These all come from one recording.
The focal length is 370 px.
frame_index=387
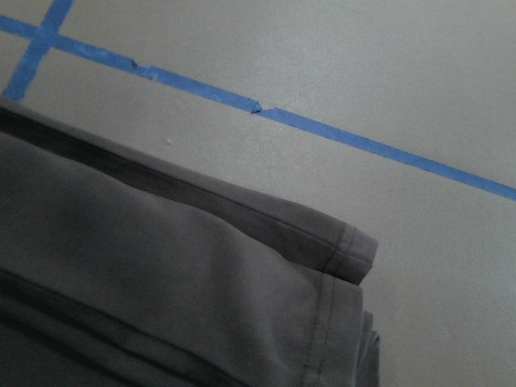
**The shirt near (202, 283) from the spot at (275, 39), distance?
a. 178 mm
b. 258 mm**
a.

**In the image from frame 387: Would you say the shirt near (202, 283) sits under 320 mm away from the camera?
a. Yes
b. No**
a.

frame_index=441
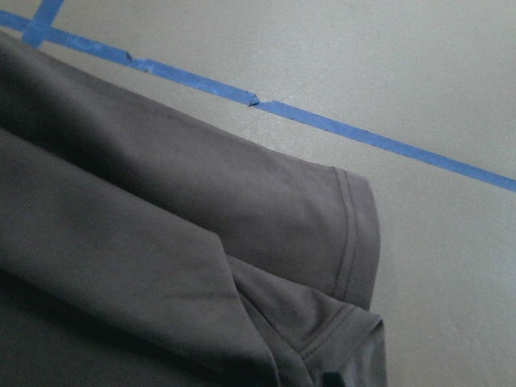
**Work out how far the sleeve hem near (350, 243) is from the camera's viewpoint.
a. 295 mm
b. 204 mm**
b.

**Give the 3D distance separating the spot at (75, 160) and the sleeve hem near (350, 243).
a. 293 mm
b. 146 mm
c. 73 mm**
b.

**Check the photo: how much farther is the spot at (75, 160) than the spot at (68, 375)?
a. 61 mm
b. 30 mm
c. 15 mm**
b.

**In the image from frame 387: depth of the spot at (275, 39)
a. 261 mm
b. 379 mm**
a.

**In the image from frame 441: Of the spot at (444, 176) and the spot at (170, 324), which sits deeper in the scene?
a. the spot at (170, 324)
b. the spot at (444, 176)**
b.

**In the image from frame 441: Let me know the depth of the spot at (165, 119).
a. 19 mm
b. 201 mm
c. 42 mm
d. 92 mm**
b.

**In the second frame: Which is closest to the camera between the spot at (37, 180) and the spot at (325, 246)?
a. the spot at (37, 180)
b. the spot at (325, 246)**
a.

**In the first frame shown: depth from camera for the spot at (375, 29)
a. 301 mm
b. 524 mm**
a.

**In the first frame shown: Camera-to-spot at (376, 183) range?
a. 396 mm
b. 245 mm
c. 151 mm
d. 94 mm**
b.

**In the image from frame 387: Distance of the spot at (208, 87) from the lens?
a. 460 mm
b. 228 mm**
b.

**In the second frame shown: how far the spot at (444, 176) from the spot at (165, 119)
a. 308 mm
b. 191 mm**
b.

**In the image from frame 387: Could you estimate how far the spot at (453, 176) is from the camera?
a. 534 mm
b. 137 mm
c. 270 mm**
c.

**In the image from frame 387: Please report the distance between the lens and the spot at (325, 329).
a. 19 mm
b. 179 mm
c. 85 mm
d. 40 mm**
b.

